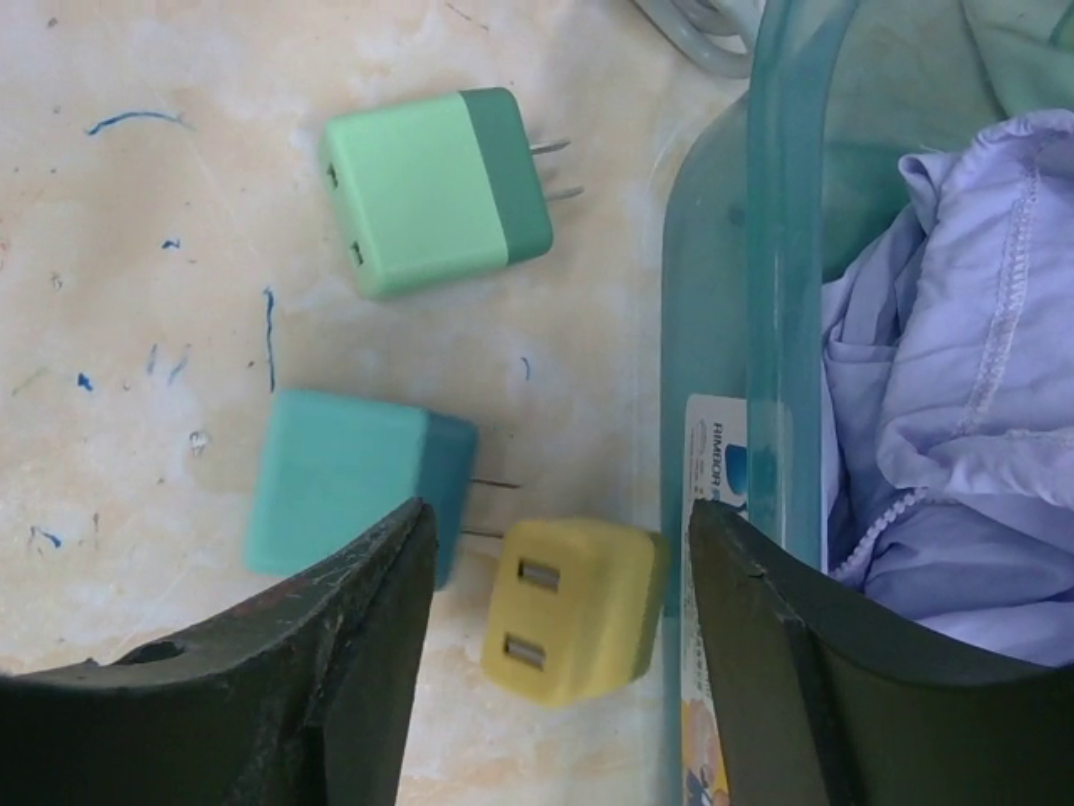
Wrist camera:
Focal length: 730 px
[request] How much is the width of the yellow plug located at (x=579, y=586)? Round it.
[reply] 4 cm.
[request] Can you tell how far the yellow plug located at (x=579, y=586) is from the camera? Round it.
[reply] 17 cm.
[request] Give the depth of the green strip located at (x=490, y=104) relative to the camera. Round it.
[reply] 17 cm.
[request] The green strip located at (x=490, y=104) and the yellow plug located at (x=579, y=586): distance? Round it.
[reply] 11 cm.
